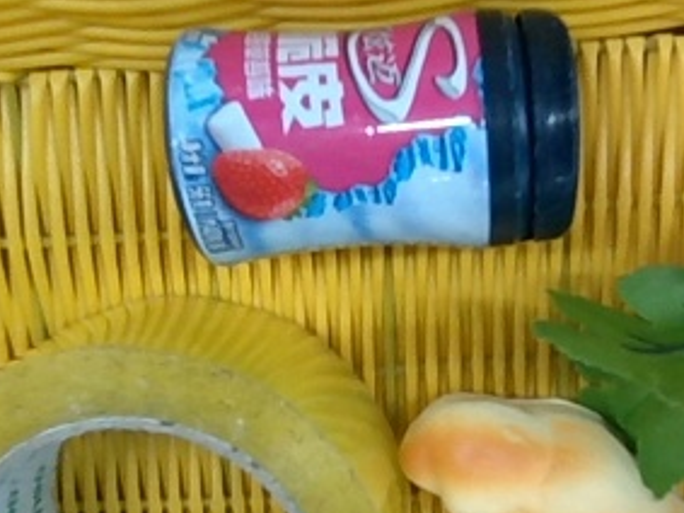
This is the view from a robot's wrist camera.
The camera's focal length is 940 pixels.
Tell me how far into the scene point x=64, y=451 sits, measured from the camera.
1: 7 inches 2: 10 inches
2
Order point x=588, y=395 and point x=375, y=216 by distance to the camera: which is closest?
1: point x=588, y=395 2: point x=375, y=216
2
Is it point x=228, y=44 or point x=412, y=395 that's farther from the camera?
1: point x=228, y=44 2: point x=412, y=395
2
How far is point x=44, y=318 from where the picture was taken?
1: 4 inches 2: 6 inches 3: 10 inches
3
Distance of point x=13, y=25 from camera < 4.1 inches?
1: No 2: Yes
1
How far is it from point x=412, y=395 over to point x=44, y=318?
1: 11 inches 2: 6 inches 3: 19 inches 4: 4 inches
4
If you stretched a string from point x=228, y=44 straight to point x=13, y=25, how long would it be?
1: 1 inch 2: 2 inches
2
